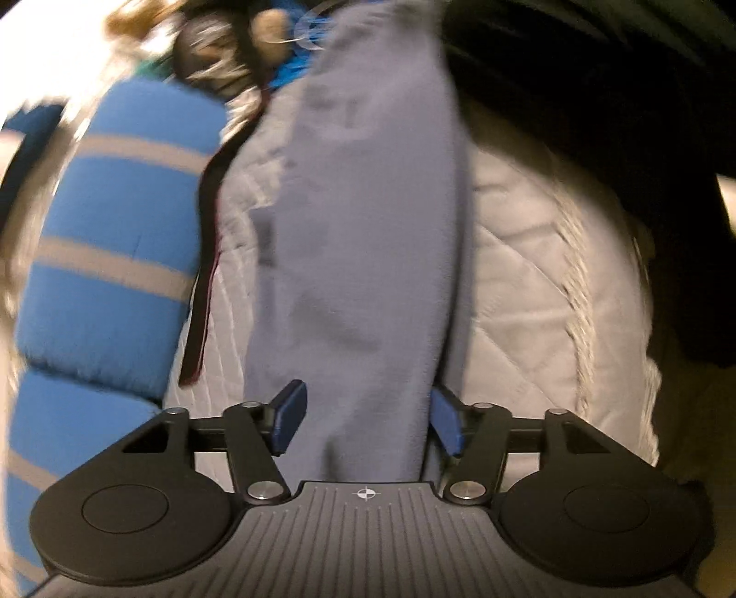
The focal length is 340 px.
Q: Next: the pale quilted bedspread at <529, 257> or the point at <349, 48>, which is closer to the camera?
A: pale quilted bedspread at <529, 257>
